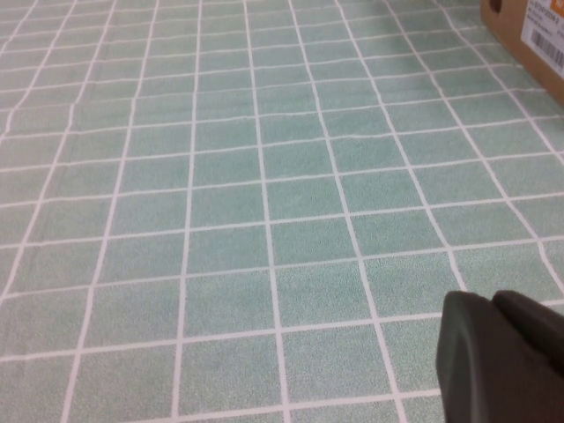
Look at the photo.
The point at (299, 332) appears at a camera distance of 0.25 m.
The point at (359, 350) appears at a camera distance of 0.24 m.
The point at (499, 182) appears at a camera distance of 0.32 m.
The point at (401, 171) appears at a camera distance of 0.34 m.
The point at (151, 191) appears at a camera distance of 0.34 m.
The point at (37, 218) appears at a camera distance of 0.33 m.
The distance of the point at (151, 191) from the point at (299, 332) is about 0.14 m.
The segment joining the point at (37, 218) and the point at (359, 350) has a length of 0.21 m.
